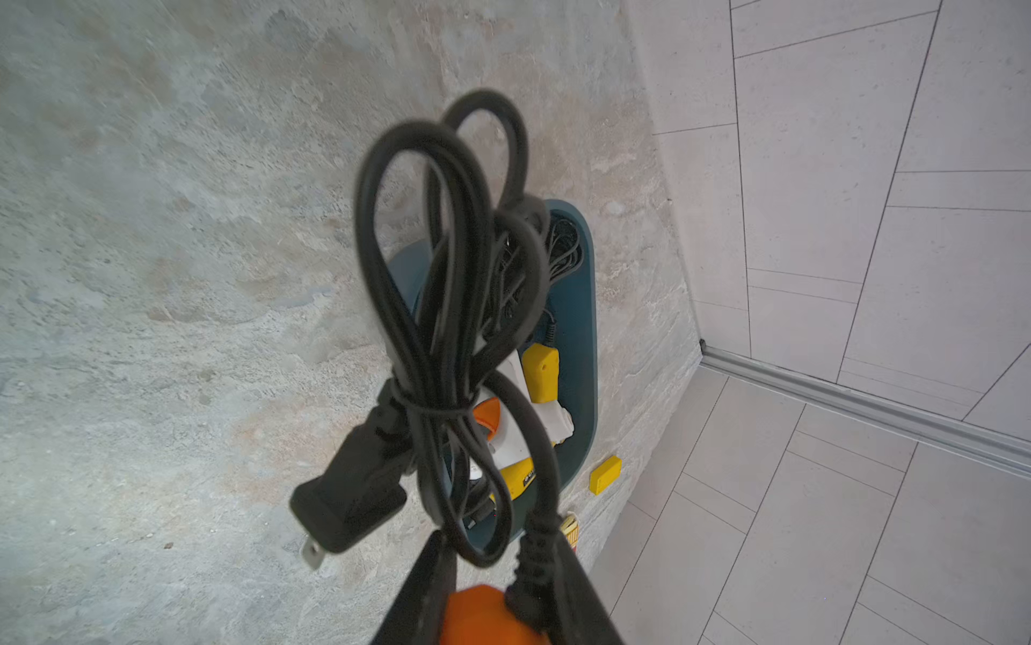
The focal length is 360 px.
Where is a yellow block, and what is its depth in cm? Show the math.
Location: (603, 475)
Edge pixels: (589, 488), (621, 460)
Size in pixels = √((621 - 589)² + (488 - 460)²) = 43 px
True size ≈ 6.6 cm
Distance from the camera = focal length · true size / size in pixels = 360 · 6.6 / 43 = 55.3 cm
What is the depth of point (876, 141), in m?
0.304
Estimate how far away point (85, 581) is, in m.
0.176
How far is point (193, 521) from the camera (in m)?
0.200
